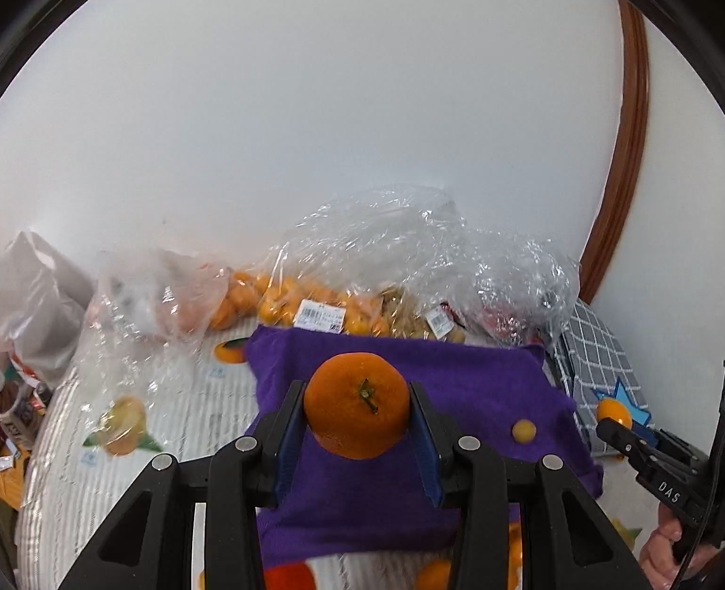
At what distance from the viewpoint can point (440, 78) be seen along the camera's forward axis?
326 millimetres

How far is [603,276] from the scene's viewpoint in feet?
1.755

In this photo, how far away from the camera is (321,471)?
0.199 m

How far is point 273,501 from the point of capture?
0.197 ft

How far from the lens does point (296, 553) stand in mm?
131

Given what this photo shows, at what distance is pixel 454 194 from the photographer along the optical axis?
0.430 metres

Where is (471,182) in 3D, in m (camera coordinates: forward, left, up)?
(0.424, -0.177, 0.185)

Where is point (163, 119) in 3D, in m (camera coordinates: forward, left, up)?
(0.269, 0.266, 0.246)

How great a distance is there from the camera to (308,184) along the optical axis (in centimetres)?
37.5

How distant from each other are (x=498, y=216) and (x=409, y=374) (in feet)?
1.112

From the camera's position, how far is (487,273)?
1.322ft

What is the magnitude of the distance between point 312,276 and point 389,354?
0.453 feet

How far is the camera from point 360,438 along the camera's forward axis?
0.306ft

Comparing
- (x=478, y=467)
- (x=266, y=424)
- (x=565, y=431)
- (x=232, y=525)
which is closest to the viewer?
(x=232, y=525)

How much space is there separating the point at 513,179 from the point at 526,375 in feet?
1.089

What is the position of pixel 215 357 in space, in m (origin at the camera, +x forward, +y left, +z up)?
(0.279, 0.159, -0.066)

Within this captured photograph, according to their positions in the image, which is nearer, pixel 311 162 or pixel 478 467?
pixel 478 467

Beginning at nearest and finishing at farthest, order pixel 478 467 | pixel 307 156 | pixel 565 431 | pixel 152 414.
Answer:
1. pixel 478 467
2. pixel 152 414
3. pixel 565 431
4. pixel 307 156

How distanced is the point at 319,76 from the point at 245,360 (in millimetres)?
365

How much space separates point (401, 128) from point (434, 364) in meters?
0.321

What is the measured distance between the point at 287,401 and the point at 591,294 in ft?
2.525

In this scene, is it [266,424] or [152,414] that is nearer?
[266,424]

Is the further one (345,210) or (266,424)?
(345,210)
